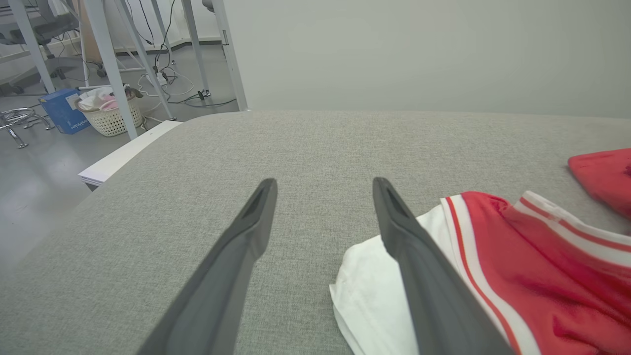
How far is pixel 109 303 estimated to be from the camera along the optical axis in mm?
176

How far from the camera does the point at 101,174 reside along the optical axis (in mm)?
631

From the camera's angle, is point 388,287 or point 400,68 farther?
point 400,68

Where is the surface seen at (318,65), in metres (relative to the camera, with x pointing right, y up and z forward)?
(0.010, 0.264, 0.612)

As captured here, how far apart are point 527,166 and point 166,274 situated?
1.220 ft

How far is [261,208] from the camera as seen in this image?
0.084 meters

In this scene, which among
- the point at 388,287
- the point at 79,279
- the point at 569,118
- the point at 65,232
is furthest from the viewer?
the point at 569,118

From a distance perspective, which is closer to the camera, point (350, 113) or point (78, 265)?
point (78, 265)

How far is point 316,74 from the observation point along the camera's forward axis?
2.056 feet

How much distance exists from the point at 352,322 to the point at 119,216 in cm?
25.3

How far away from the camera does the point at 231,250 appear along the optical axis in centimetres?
6.8

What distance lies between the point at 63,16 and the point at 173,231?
2.598 metres

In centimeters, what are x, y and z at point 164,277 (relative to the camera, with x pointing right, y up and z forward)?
(-12.0, -8.7, 18.9)

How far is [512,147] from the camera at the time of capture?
290 mm

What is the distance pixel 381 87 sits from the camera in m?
0.618

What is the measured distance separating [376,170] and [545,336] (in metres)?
0.183

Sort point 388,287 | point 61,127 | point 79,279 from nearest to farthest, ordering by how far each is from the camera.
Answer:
point 388,287, point 79,279, point 61,127

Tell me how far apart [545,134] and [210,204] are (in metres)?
0.440

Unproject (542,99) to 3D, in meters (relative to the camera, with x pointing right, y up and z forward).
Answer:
(0.557, 0.170, 0.565)

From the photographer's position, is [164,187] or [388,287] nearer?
[388,287]

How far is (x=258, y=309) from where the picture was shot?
0.550 ft

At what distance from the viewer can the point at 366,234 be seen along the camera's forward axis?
206 mm

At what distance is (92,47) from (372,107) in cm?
269.3
